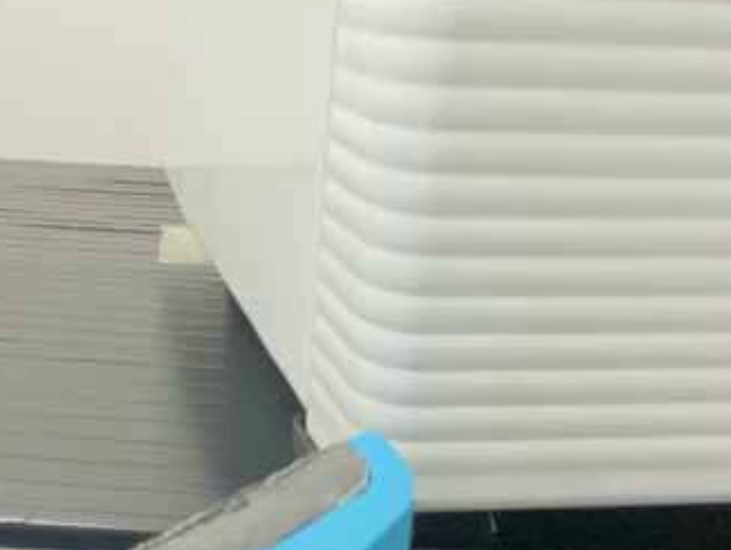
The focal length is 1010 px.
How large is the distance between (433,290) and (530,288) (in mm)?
18

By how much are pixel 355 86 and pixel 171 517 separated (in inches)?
5.49

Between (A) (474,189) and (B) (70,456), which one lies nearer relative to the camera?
(A) (474,189)

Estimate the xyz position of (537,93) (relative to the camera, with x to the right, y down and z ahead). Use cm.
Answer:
(2.8, -3.0, 17.7)

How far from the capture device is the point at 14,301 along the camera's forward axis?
44.0cm

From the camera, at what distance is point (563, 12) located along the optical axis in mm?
173

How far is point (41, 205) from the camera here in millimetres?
634

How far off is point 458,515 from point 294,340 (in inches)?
2.89

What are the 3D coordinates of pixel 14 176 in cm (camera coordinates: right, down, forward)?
(-25.5, -7.3, 71.7)

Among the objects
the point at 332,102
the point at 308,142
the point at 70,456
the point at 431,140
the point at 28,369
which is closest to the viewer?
the point at 431,140

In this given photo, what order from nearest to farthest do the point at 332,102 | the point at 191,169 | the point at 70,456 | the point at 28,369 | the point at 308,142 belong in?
the point at 332,102 < the point at 308,142 < the point at 70,456 < the point at 28,369 < the point at 191,169

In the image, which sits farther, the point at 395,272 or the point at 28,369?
the point at 28,369

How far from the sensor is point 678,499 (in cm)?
21.1

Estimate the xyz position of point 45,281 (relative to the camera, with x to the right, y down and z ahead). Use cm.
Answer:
(-15.3, 0.3, 47.3)

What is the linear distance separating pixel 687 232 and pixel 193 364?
230 mm

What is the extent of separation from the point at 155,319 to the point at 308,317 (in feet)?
0.726

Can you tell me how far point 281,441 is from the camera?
1.060 ft

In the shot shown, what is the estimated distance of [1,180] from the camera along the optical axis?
27.44 inches

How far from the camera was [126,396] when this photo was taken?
0.347 meters

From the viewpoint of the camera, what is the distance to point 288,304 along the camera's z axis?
247 millimetres

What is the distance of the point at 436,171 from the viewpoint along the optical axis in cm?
17.7
